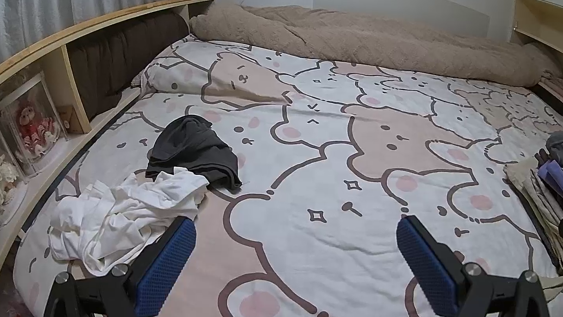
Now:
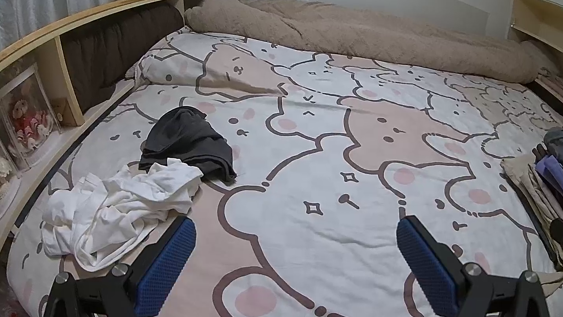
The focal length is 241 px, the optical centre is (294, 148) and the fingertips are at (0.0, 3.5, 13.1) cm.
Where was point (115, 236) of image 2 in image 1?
[123, 242]
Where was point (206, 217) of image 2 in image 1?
[211, 224]
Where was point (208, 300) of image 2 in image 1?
[213, 305]
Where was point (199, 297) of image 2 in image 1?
[204, 302]
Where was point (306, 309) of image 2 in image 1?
[308, 314]
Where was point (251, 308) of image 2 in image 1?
[255, 312]
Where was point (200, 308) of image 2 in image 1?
[205, 312]
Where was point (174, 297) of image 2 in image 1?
[179, 301]
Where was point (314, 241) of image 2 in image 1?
[316, 247]
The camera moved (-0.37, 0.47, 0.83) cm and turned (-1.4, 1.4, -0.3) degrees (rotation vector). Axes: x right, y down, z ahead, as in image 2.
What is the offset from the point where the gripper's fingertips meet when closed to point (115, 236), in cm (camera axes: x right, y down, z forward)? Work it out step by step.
In image 1: (123, 242)
Lens distortion: too large to triangulate
Depth ≈ 23.6 cm
Right of the camera ≈ -23.4 cm
Down from the camera ≈ 11.6 cm
From the fingertips = (right, down, depth) - fingertips = (-23.4, 11.6, 23.6) - (0.0, 3.5, 13.1) = (-23.4, 8.1, 10.5) cm
Is that point where the fingertips would close? no
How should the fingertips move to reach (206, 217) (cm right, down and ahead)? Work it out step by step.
In image 1: (211, 224)
Lens distortion: small
Corrected for the turn = (211, 224) rotated by (1.4, -1.4, 0.3) degrees = (205, 218)
Disparity in x = 205 - 206 = -1 px, too small to triangulate
Depth ≈ 32.8 cm
Right of the camera ≈ -12.9 cm
Down from the camera ≈ 10.1 cm
From the fingertips = (right, down, depth) - fingertips = (-12.9, 10.1, 32.8) - (0.0, 3.5, 13.1) = (-12.9, 6.6, 19.7) cm
Is that point where the fingertips would close? no
